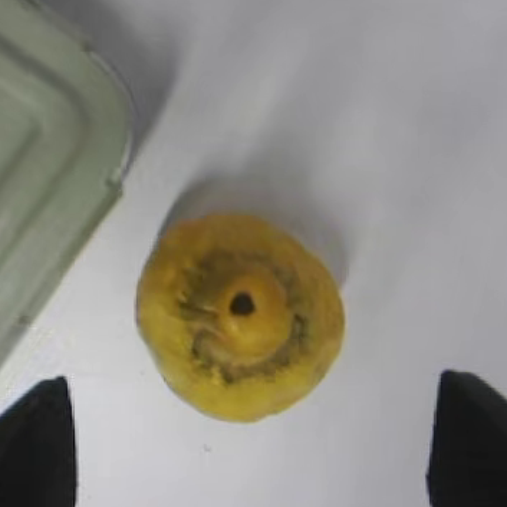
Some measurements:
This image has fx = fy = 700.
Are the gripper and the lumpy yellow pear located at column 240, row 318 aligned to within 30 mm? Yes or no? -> yes
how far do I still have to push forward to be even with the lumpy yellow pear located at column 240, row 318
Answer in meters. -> 0.068
